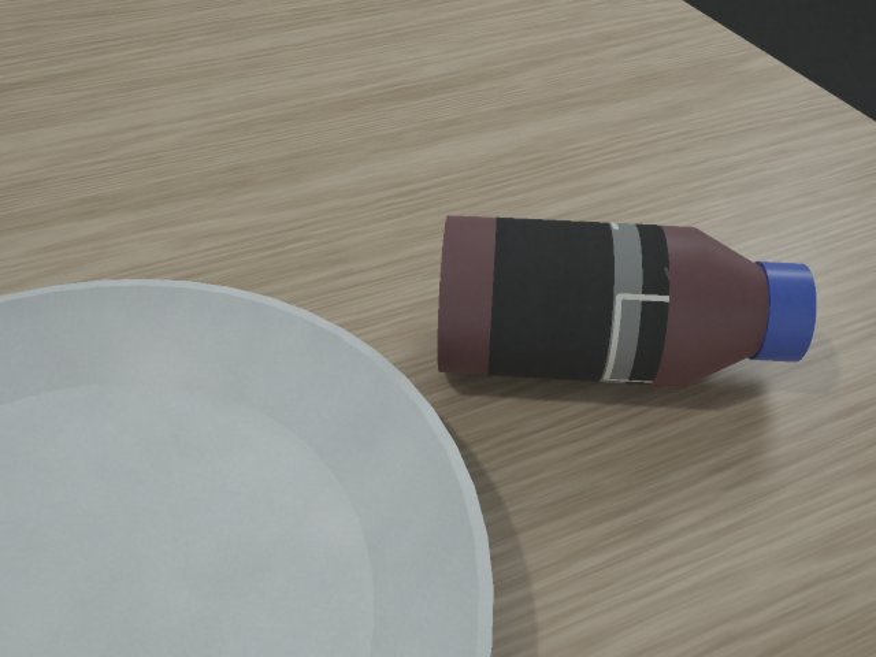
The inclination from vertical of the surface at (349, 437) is 56 degrees.
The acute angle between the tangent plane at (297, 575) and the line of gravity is 90 degrees.
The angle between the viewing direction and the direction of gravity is 47 degrees.
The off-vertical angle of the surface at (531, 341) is 11 degrees.
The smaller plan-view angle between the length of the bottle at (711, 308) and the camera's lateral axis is 5 degrees.
